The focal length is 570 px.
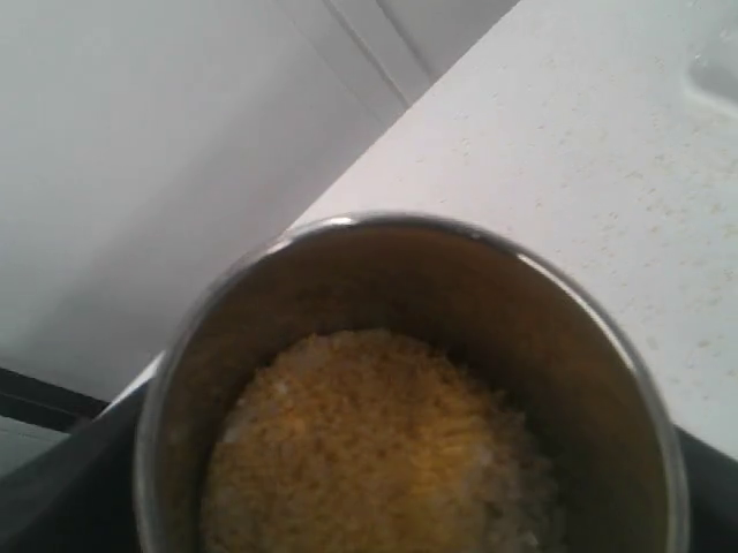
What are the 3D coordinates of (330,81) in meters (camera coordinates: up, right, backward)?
(0.280, -0.060, -0.938)

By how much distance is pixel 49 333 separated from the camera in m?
0.854

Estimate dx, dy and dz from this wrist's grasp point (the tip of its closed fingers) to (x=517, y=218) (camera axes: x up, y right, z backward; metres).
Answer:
(0.054, 0.101, -0.267)

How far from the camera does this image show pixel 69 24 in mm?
681

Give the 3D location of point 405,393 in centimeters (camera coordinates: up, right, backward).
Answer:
(-2.5, 0.7, -10.1)

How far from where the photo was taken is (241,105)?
2.824ft

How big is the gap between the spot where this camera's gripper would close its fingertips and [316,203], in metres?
0.410

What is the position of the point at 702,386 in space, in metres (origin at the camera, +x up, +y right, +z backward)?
(-0.066, 0.163, -0.278)

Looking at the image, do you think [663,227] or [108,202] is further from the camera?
[108,202]

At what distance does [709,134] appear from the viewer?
0.340 m

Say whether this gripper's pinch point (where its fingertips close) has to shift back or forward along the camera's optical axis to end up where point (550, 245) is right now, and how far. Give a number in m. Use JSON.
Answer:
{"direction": "forward", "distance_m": 0.242}

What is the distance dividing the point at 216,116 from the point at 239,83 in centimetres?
6.1

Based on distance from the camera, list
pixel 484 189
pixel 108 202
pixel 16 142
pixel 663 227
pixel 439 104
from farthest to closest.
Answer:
pixel 108 202, pixel 16 142, pixel 439 104, pixel 484 189, pixel 663 227

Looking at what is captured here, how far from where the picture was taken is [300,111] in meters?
0.929

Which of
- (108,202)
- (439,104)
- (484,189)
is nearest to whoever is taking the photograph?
(484,189)

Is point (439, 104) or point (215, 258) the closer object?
point (439, 104)

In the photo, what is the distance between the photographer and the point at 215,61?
2.640 ft

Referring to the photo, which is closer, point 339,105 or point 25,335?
point 25,335

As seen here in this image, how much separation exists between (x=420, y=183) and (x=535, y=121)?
0.098 metres

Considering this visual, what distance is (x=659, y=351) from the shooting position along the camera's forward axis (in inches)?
11.67

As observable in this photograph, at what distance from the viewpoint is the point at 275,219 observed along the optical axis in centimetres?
97.7

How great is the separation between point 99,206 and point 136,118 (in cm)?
13.6

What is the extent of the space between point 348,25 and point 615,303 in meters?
0.725

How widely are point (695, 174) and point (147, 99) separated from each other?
67.1 cm

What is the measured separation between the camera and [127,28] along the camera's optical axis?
28.20 inches

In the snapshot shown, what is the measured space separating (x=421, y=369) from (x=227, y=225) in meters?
0.849

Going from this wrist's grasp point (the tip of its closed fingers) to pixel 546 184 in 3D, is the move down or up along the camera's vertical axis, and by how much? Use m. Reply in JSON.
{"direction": "up", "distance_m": 0.077}
